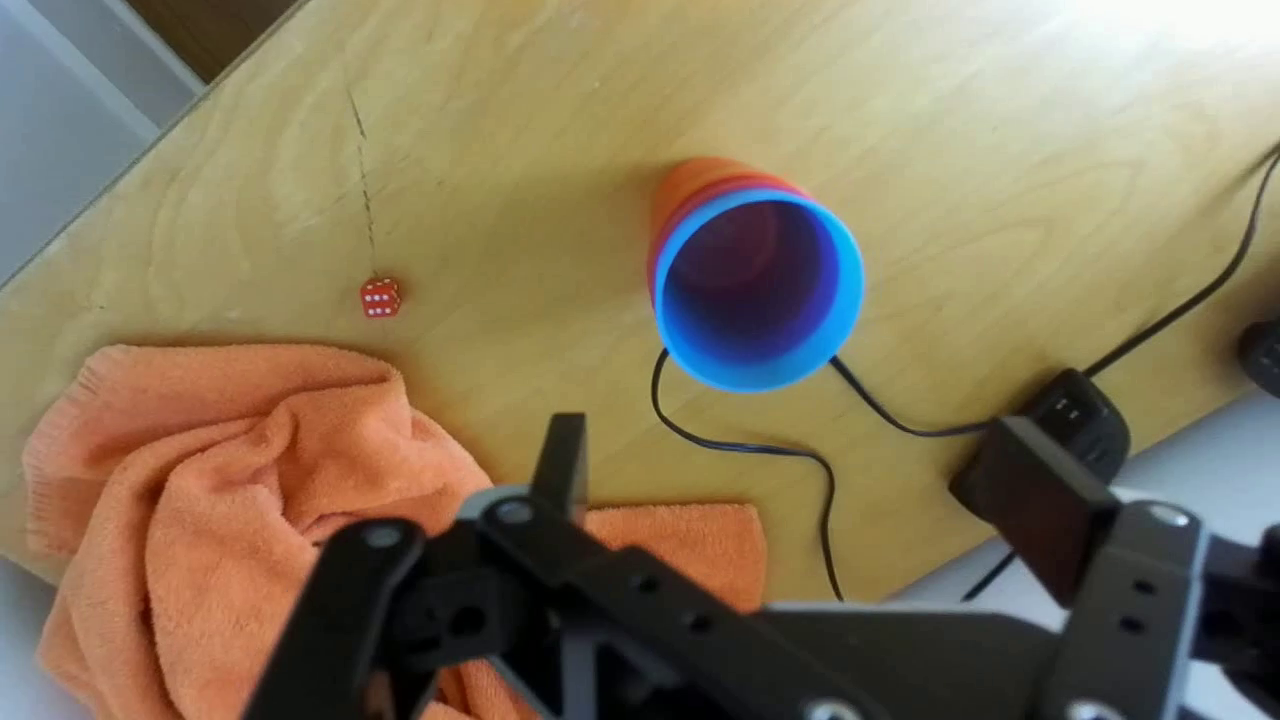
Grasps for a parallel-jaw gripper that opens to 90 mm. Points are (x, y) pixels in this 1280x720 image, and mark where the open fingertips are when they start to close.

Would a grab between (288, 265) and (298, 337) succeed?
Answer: No

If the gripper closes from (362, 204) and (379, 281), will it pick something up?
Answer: No

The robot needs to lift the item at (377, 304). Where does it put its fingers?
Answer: [[345, 270], [420, 313]]

